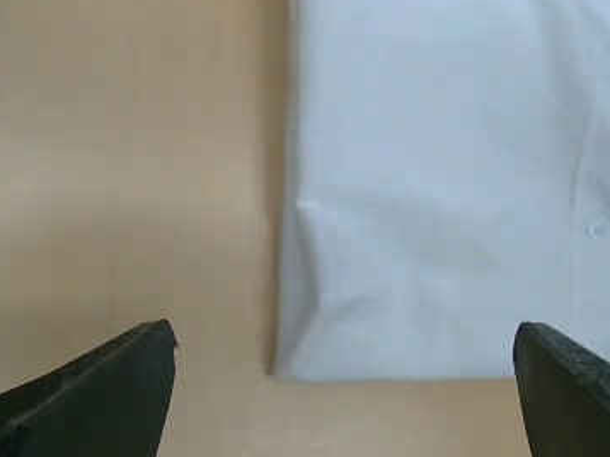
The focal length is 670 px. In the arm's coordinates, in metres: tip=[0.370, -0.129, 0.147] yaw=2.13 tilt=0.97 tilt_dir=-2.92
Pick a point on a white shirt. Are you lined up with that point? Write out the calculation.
White shirt: pixel (517, 133)
Going straight down, the gripper lands at: (212, 304)
Offset right in the picture ≈ 0.138 m
Offset up in the picture ≈ 0.076 m
Picture right, in the arm's axes = (cos(yaw), sin(yaw)) = (cos(2.13), sin(2.13)) = (-0.531, 0.848)
Picture up, in the arm's axes = (-sin(yaw), cos(yaw)) = (-0.848, -0.531)
Move = offset right × picture right + offset up × picture up = 0.138 × (-0.531, 0.848) + 0.076 × (-0.848, -0.531) = (-0.138, 0.077) m
Target = tip + move = (0.370, -0.129) + (-0.138, 0.077) = (0.232, -0.052) m
Length of the move = √((-0.138)² + 0.077²) = 0.158 m
Lined up (within 0.02 m)? 0.158 ≥ 0.02, so no
